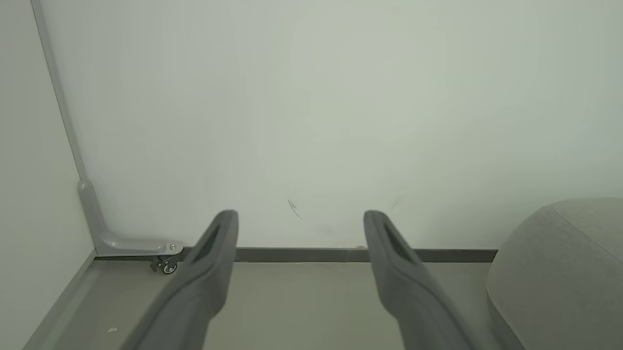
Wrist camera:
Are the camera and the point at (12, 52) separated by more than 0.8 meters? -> no
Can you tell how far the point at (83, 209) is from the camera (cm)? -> Maybe 69.3 centimeters.
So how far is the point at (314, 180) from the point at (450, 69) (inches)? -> Just about 14.9 inches.
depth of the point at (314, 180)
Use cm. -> Roughly 76.6 centimeters from the viewpoint.
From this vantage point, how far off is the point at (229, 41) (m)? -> It's about 0.629 meters away.
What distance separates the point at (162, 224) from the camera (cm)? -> Estimated at 78.1 centimeters.
